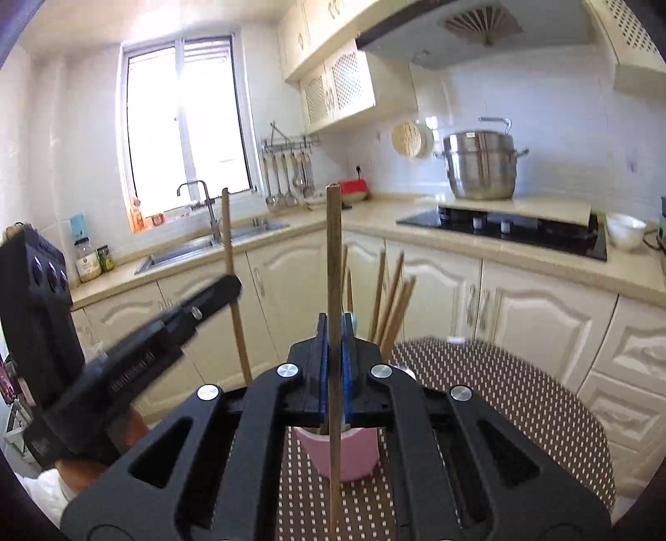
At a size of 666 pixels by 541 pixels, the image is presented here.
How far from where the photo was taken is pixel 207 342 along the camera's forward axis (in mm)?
1067

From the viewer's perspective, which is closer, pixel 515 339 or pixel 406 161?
pixel 515 339

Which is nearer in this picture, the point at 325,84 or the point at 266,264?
the point at 266,264

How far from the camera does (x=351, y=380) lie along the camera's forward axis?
0.255ft

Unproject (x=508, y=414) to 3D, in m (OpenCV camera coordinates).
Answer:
(0.229, 0.206, 0.232)

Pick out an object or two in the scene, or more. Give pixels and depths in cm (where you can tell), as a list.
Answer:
- pink cup (354, 455)
- sink (207, 246)
- brown polka-dot table (512, 395): 26.0 cm

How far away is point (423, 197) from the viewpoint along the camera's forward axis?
1392mm

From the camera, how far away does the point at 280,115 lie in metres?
1.55

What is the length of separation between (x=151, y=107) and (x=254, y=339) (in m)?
1.63

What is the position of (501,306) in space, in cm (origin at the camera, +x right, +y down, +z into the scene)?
(45.7, 13.5, 59.0)

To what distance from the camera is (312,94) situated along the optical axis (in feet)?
4.74

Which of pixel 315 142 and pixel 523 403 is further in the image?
pixel 315 142

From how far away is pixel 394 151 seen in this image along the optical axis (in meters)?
1.45

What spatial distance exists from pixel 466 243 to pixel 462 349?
35.1cm

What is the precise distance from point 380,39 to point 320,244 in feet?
3.22

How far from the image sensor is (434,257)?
0.77 metres

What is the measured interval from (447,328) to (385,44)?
3.548 feet

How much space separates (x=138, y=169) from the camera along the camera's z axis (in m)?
1.23
